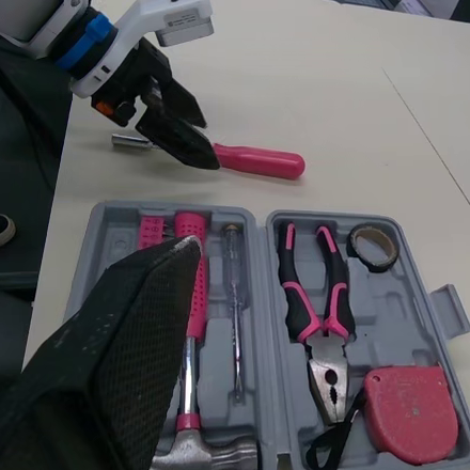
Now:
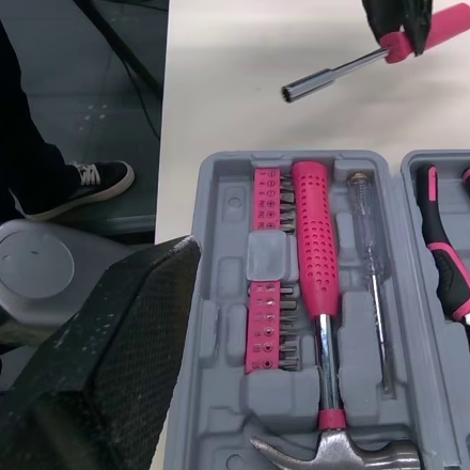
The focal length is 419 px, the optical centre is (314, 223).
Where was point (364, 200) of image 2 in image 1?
[234, 247]
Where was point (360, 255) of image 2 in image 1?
[226, 291]
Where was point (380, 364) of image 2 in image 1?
[234, 376]
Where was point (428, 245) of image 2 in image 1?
[282, 283]
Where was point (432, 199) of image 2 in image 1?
[288, 248]
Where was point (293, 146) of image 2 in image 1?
[177, 200]
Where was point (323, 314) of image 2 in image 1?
[189, 336]
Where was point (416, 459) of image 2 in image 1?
[254, 450]
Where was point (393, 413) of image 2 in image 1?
[241, 417]
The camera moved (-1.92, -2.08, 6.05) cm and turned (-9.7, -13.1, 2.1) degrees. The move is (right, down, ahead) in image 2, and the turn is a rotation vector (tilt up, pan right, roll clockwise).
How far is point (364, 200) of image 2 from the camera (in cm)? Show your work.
Match in image 1: (234, 247)
Lens distortion: small
Corrected for the turn = (234, 247) rotated by (9.7, 13.1, -2.1) degrees = (330, 177)
Shift in x = 330 − 364 = -34 px
Pixels from centre = 330 − 314 = 16 px
Depth = (focal length × move right − pixels from centre × move ahead) / shift = (419 × (-1.92) − 16 × 6.05) / (-34) = (-804.48 − 96.8) / (-34) = -901.28 / (-34) = 26.5 cm
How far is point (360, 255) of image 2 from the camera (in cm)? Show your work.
Match in image 1: (226, 291)
Lens distortion: small
Corrected for the turn = (226, 291) rotated by (9.7, 13.1, -2.1) degrees = (325, 220)
Shift in x = 325 − 360 = -35 px
Pixels from centre = 325 − 314 = 11 px
Depth = (focal length × move right − pixels from centre × move ahead) / shift = (419 × (-1.92) − 11 × 6.05) / (-35) = (-804.48 − 66.55) / (-35) = -871.03 / (-35) = 24.9 cm
